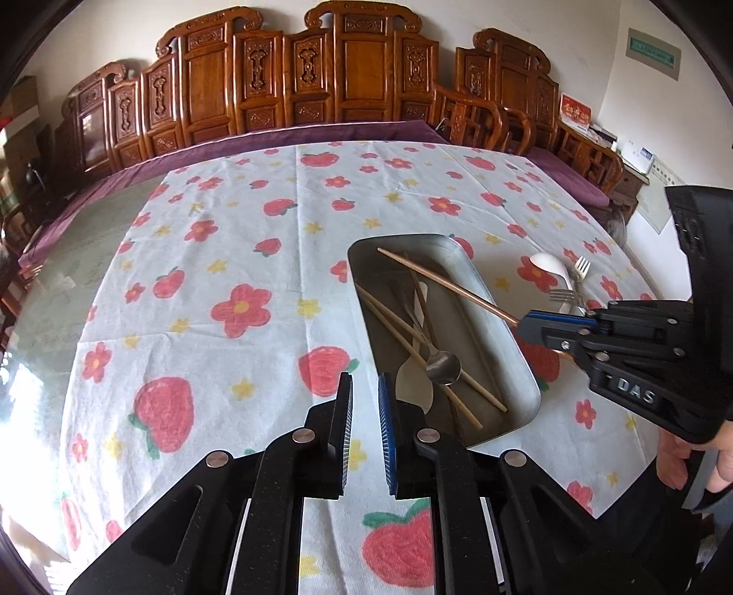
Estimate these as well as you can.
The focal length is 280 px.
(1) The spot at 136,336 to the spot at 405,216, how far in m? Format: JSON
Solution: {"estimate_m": 0.395}
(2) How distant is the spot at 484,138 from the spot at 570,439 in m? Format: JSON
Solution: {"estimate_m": 0.967}
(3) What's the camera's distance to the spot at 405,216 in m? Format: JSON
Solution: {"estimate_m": 0.395}
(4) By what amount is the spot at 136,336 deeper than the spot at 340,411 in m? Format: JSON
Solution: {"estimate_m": 0.153}
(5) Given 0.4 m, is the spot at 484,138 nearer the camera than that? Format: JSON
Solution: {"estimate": false}
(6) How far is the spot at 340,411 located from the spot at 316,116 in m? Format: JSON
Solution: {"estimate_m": 1.295}
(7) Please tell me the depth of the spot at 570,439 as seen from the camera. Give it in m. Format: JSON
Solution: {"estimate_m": 0.206}
